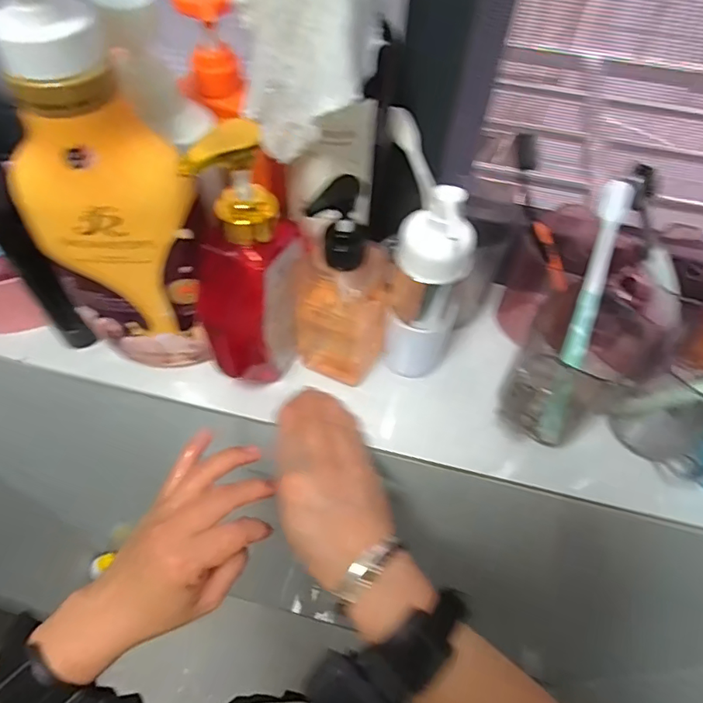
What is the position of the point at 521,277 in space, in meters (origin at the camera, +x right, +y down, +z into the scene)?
(0.137, -0.060, 0.411)

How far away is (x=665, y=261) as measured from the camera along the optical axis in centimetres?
38.6

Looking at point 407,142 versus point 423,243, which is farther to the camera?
point 407,142

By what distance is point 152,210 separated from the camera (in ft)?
0.99

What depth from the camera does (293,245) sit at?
0.34 metres

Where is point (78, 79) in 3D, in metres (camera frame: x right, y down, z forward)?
(-0.132, -0.132, 0.248)

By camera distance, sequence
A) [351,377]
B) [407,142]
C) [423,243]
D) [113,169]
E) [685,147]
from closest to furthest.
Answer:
[113,169], [423,243], [407,142], [351,377], [685,147]

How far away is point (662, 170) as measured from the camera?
28.24 inches

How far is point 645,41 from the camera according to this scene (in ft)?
2.49

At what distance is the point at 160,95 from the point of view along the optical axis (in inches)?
12.67

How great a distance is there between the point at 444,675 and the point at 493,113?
68.7 cm

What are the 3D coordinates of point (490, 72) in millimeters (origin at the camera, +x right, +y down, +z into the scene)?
(107, -216, 397)

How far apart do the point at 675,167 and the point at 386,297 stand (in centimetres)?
58.1

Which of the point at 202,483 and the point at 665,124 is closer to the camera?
the point at 202,483

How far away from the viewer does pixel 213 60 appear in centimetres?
34.9

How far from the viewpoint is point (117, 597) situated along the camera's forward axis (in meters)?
0.30

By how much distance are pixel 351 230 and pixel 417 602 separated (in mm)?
232

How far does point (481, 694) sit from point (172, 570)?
7.54 inches

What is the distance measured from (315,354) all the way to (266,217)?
0.478ft

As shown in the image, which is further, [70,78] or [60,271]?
[60,271]

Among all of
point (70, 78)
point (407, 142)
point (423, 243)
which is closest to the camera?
point (70, 78)

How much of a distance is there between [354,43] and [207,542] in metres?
0.29

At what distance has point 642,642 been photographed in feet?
2.49
